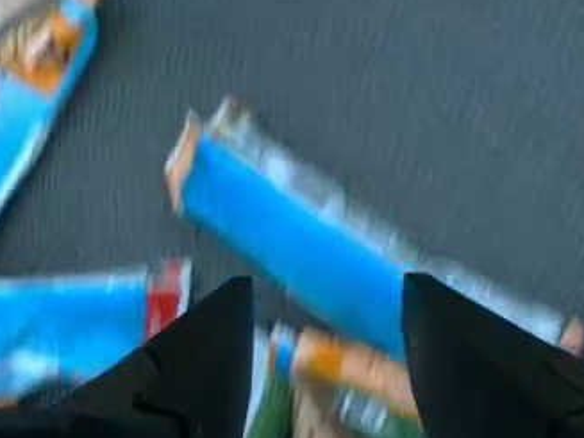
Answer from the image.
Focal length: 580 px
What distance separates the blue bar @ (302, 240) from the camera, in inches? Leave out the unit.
6.9
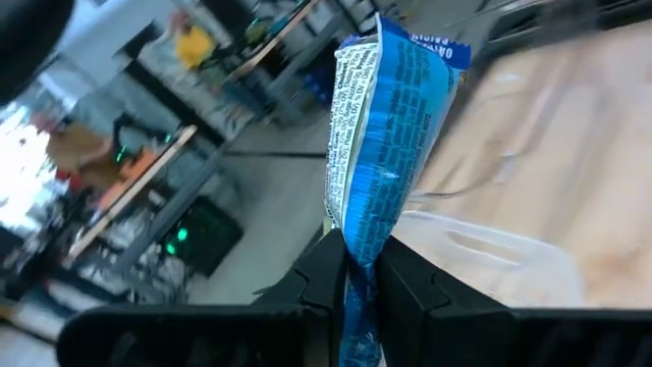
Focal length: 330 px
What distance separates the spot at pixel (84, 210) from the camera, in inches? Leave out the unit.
83.4
